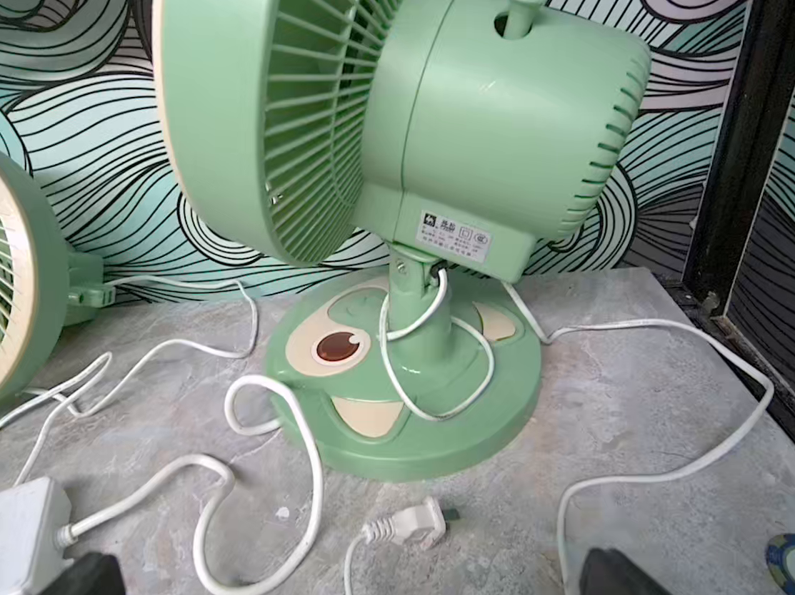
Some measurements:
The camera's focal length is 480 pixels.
1. Compute the distance along the gripper's forward axis from the finger tips to the green fan at <460, 100>. It may not be in the frame, in which case answer absent.
6.7 inches
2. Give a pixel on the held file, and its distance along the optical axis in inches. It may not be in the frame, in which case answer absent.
absent
